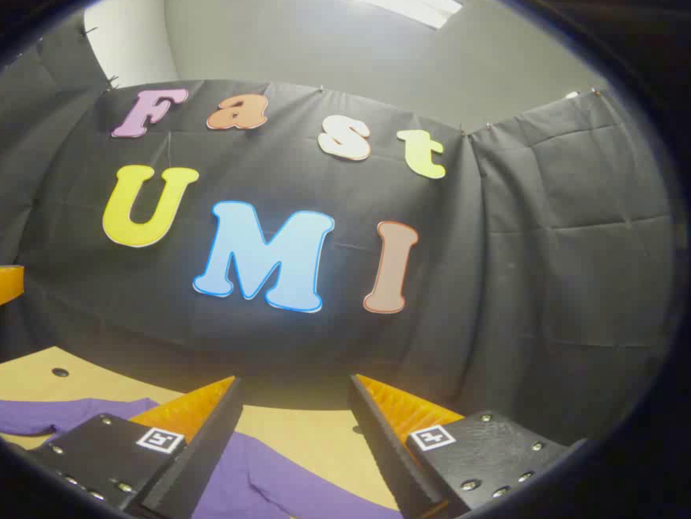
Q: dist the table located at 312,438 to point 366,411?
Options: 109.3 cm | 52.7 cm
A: 52.7 cm
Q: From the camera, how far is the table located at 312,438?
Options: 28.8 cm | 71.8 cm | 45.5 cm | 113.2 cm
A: 45.5 cm
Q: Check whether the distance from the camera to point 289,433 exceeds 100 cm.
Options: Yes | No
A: No
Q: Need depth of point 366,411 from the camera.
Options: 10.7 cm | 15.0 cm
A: 10.7 cm
